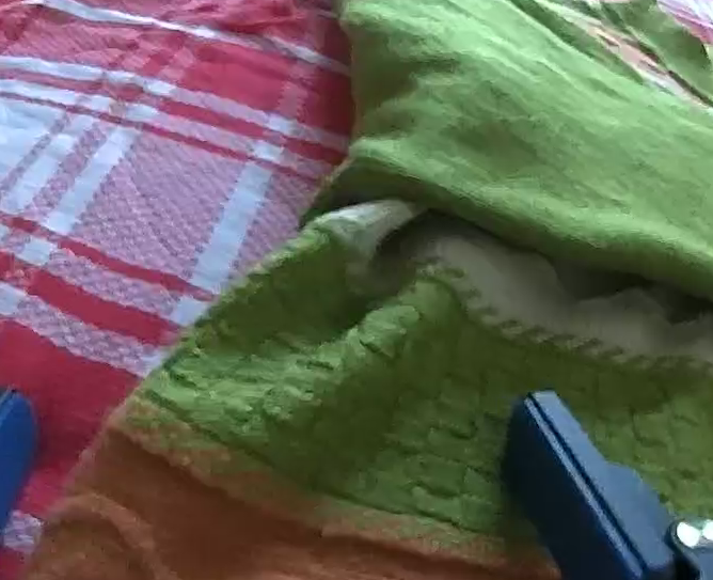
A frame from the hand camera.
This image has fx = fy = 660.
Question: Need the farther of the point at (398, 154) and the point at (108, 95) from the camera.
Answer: The point at (108, 95).

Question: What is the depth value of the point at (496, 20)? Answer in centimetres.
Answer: 19.4cm.

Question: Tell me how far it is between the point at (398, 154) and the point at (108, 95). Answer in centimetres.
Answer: 9.1cm.

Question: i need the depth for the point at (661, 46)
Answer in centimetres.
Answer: 28.4cm.

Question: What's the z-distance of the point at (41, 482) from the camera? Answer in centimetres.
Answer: 10.0cm.

